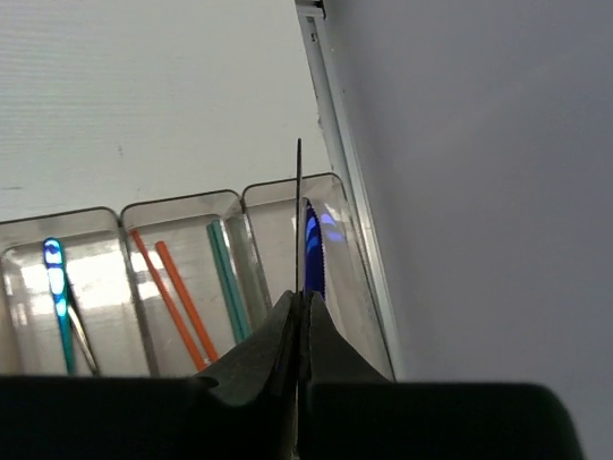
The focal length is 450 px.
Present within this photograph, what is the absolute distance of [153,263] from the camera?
13.09 inches

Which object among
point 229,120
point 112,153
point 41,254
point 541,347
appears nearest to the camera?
point 541,347

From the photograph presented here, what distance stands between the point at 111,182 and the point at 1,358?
138 mm

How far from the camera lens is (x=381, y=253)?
0.422m

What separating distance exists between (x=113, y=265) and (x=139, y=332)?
0.170 ft

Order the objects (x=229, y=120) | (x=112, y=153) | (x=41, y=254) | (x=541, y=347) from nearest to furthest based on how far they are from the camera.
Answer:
(x=541, y=347)
(x=41, y=254)
(x=112, y=153)
(x=229, y=120)

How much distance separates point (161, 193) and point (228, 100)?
0.100 meters

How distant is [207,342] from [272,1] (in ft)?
1.018

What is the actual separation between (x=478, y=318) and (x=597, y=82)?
18.0 cm

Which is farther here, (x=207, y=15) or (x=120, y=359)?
(x=207, y=15)

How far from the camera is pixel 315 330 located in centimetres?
10.5

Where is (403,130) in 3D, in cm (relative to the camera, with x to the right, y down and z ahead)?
(8.6, -8.7, 39.2)

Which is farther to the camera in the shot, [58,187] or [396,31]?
[396,31]

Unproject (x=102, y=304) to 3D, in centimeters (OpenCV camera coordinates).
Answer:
(-14.4, 5.3, 31.5)

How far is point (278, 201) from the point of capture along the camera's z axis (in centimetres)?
37.9

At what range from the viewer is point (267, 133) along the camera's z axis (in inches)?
15.33

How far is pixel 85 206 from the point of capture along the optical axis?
0.325 m

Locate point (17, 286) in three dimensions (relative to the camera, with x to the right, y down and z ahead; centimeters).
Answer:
(-19.4, 3.8, 29.9)

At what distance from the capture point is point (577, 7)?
244 mm

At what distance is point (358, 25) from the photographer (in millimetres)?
439

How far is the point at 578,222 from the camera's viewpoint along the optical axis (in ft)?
0.838

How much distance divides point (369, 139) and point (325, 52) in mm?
98

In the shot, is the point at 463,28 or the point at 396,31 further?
the point at 396,31
